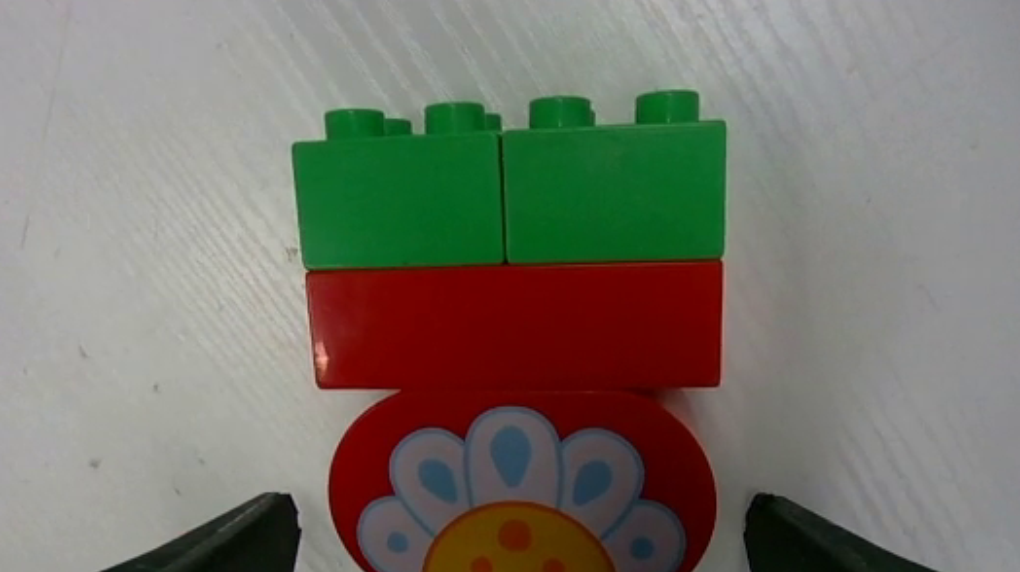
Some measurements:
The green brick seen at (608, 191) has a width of 1.8 cm.
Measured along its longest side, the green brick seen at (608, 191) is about 3.1 cm.
